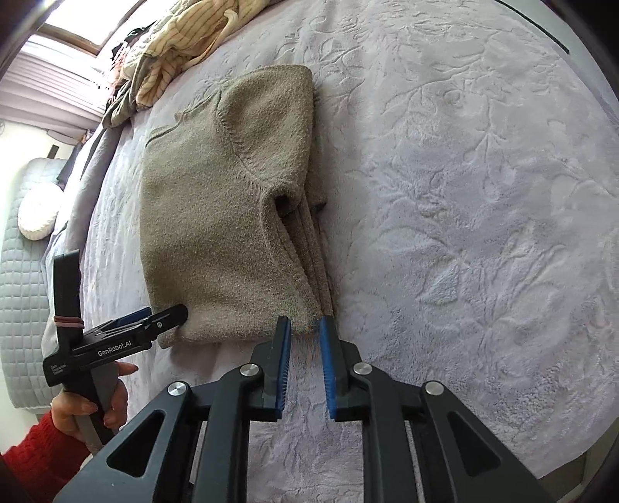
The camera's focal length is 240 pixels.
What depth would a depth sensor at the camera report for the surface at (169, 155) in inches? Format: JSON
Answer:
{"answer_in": 9.2}
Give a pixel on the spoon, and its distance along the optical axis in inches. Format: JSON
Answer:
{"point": null, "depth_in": null}
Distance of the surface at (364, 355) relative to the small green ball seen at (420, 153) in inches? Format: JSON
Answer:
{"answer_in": null}
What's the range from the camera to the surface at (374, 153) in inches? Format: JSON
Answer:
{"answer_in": 6.2}
